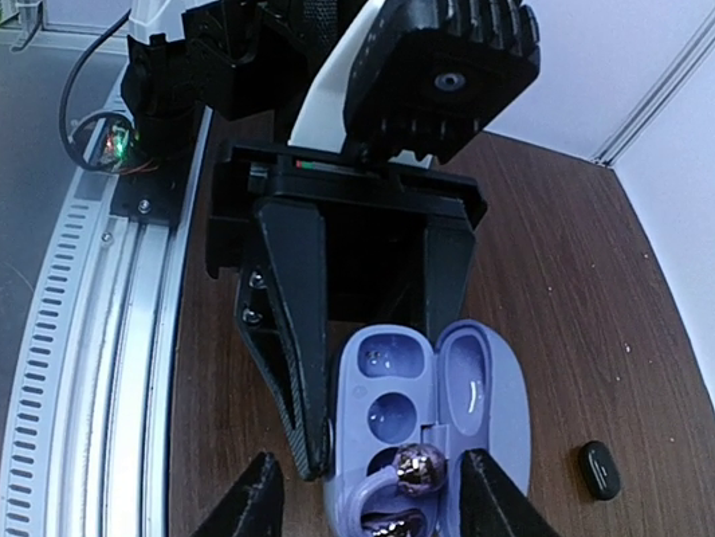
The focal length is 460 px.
- Say the robot moves its gripper 50 mm forward in the direction it's pointing. Would the fingertips end up short of where they'd be level with the charging case at pixel (x=455, y=398)?
- no
- Horizontally, does moving the gripper right lead away from the charging case at pixel (x=455, y=398)?
- no
- Would the earbud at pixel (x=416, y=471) require a move to the left to line up with the stationary gripper?
- yes
